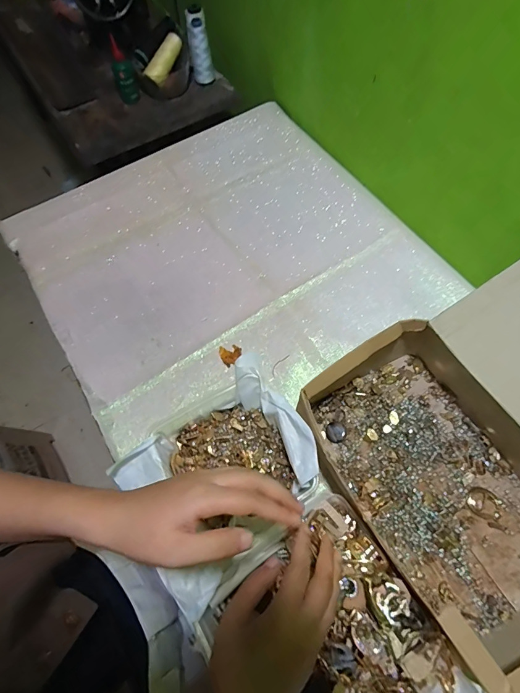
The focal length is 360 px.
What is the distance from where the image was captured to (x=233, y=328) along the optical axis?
1.880 feet

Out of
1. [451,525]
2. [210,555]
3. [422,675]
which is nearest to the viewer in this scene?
[210,555]

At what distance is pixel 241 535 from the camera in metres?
0.257

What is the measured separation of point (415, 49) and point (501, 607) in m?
0.688

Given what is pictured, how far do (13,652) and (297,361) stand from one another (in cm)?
42.5

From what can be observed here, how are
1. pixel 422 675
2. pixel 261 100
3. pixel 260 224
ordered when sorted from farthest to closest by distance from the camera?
pixel 261 100, pixel 260 224, pixel 422 675

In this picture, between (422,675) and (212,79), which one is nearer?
(422,675)

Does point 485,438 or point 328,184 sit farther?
point 328,184

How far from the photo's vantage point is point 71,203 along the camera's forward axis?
0.680 metres

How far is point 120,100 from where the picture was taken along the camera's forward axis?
0.785 m

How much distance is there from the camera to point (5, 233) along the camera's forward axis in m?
0.670

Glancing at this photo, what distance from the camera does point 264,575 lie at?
294 mm

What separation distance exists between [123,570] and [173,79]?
90.1 cm

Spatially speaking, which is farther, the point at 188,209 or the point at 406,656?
the point at 188,209

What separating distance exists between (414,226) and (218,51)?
636mm

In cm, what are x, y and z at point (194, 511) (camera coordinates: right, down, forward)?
(-4.6, 11.6, 25.5)

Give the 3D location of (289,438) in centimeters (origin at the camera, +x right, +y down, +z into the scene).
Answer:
(3.5, 10.8, 42.9)

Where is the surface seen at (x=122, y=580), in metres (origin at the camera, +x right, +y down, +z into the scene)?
(-0.143, 0.243, 0.377)

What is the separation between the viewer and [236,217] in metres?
0.668

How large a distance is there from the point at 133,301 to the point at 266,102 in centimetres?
51.7

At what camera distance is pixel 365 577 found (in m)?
0.353

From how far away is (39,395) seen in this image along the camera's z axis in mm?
1275

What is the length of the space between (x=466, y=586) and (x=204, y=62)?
1.015 m
